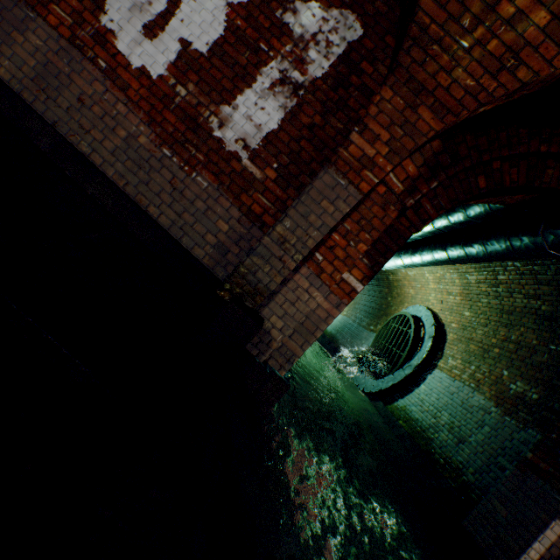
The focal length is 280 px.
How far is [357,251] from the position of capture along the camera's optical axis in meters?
2.80

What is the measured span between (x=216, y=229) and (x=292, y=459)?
2376 mm

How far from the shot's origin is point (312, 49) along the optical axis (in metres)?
2.88

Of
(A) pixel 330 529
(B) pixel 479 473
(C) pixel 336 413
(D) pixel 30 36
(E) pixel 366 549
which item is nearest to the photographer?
(A) pixel 330 529

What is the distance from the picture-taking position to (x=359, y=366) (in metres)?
10.1

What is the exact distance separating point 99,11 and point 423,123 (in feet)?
11.3

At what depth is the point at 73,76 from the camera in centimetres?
287

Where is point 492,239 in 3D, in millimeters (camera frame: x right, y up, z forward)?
(3265, 626, 4309)

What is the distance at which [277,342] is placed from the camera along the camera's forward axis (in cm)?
281

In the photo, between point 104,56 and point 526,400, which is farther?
point 526,400

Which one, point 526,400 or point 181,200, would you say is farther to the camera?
point 526,400

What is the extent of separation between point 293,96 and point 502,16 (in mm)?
1774

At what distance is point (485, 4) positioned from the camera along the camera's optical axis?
88.3 inches

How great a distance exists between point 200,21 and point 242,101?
92 centimetres

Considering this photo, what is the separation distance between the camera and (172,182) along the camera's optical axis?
288 centimetres

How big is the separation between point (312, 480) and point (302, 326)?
1616 millimetres

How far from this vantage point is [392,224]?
117 inches

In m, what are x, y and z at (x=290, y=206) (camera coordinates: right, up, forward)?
(0.11, 0.71, 2.70)

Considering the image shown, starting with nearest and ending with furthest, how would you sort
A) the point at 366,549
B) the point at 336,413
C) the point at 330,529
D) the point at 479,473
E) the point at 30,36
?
the point at 330,529 < the point at 366,549 < the point at 30,36 < the point at 479,473 < the point at 336,413

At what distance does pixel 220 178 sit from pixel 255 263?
0.99 metres

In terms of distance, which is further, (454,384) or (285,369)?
(454,384)

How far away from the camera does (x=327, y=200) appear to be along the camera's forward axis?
270 cm

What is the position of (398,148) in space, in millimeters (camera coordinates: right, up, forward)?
(1119, 1243, 2643)
